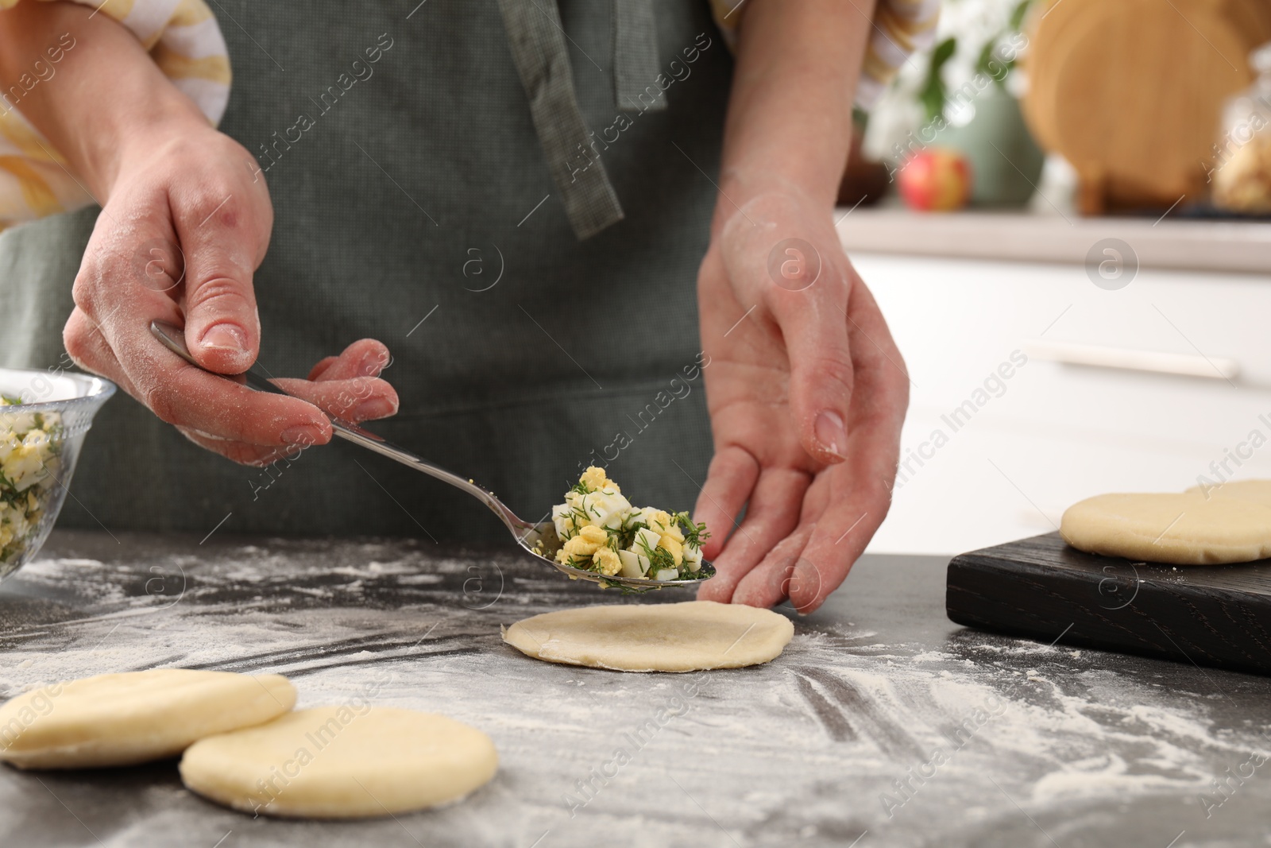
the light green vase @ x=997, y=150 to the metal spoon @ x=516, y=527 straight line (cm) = 88
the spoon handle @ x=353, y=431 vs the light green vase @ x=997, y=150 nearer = spoon handle
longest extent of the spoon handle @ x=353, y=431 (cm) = 13
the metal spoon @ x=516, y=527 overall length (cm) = 19
